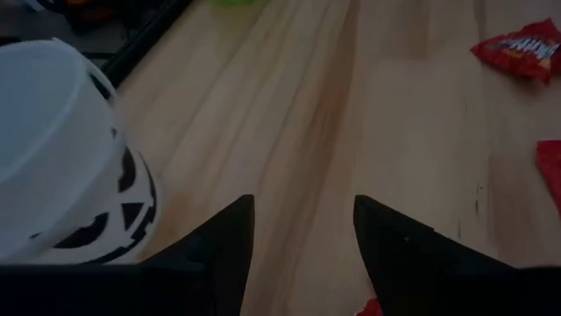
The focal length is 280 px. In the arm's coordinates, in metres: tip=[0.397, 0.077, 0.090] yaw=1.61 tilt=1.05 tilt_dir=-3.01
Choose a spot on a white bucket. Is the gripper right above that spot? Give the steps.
White bucket: at (61, 134)
Where the gripper would land: (323, 280)
Offset right in the image ≈ -0.112 m
Offset up in the image ≈ 0.038 m
Image right, in the arm's axes = (cos(yaw), sin(yaw)) = (cos(1.61), sin(1.61)) = (-0.039, 0.999)
Image up, in the arm's axes = (-sin(yaw), cos(yaw)) = (-0.999, -0.039)
Move = offset right × image right + offset up × image up = -0.112 × (-0.039, 0.999) + 0.038 × (-0.999, -0.039) = (-0.034, -0.113) m
New position = tip + move = (0.397, 0.077) + (-0.034, -0.113) = (0.363, -0.036) m
Length of the move = √((-0.034)² + (-0.113)²) = 0.118 m
Lined up (within 0.02 m)? 0.118 ≥ 0.02, so no
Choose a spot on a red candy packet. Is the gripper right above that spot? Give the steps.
Red candy packet: at (522, 51)
Where the gripper would land: (323, 280)
Offset right in the image ≈ 0.184 m
Offset up in the image ≈ 0.164 m
Image right, in the arm's axes = (cos(yaw), sin(yaw)) = (cos(1.61), sin(1.61)) = (-0.039, 0.999)
Image up, in the arm's axes = (-sin(yaw), cos(yaw)) = (-0.999, -0.039)
Move = offset right × image right + offset up × image up = 0.184 × (-0.039, 0.999) + 0.164 × (-0.999, -0.039) = (-0.171, 0.177) m
New position = tip + move = (0.397, 0.077) + (-0.171, 0.177) = (0.226, 0.254) m
Length of the move = √((-0.171)² + 0.177²) = 0.246 m
Lined up (within 0.02 m)? 0.246 ≥ 0.02, so no
